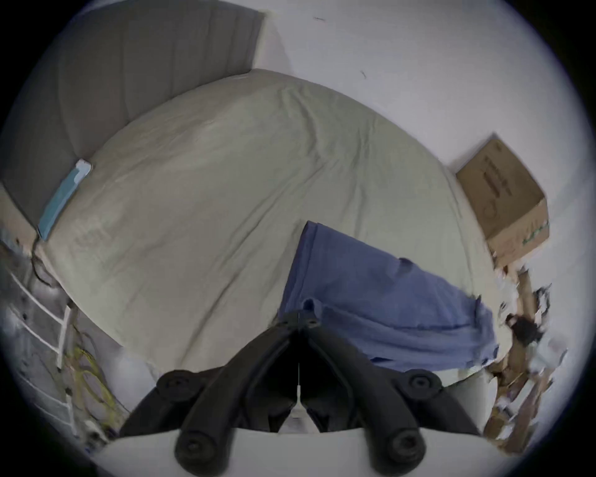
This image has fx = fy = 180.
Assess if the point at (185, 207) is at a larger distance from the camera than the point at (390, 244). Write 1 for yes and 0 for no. 0
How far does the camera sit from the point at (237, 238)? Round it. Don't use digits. Nineteen centimetres.
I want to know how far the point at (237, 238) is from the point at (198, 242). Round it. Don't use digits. Four centimetres.
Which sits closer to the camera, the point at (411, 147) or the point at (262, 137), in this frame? The point at (262, 137).
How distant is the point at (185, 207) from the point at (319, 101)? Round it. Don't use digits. Fifty-nine centimetres.
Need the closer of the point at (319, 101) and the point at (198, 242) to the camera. The point at (198, 242).
